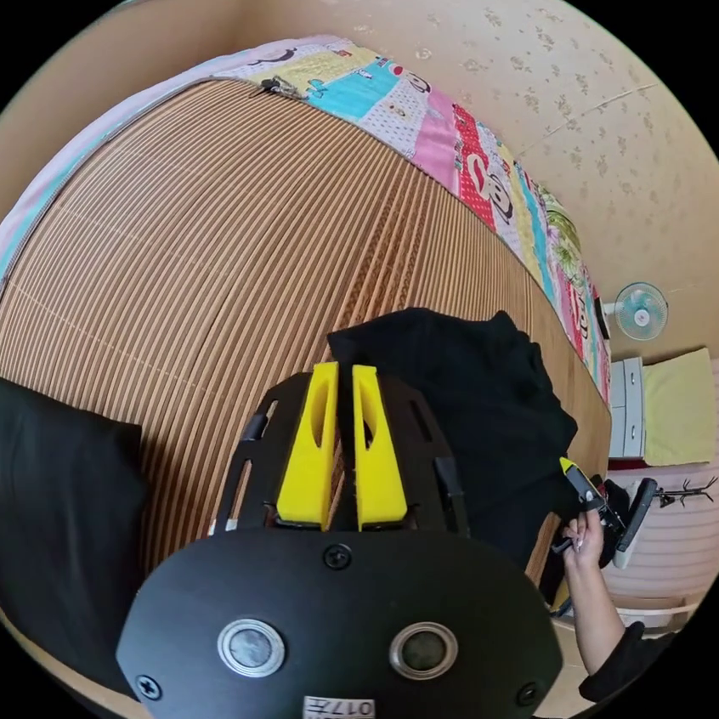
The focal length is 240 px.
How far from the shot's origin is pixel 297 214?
19.9cm

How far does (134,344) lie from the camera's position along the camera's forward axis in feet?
0.405

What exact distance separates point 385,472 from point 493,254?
16.63 inches

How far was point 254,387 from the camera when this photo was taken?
161 millimetres

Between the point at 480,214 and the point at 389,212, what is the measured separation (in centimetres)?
23.6

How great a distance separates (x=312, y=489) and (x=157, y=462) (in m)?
0.141

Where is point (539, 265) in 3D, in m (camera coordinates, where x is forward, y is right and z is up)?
(0.488, 0.459, 0.242)

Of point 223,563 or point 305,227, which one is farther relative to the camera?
point 305,227

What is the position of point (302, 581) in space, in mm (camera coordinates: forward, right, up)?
(38, -12, -49)

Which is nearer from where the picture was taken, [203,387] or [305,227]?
[203,387]

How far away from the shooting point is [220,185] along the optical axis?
169mm

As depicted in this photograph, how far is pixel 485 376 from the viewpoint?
10.40 inches

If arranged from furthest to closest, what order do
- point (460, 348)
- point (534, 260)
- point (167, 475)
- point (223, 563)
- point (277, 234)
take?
point (534, 260) → point (460, 348) → point (277, 234) → point (167, 475) → point (223, 563)

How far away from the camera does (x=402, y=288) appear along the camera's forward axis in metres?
0.241

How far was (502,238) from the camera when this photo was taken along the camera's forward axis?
1.289 ft

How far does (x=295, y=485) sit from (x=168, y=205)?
244 millimetres

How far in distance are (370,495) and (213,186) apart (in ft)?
0.879

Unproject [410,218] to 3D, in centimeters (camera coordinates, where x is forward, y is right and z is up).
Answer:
(26.8, 6.5, 17.6)

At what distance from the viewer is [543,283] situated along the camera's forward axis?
477mm

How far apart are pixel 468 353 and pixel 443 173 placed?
13.18 inches

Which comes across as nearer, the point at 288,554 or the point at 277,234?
the point at 288,554

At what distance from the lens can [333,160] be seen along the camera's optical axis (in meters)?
0.232

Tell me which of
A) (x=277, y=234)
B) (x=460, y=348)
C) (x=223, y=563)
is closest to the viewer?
(x=223, y=563)
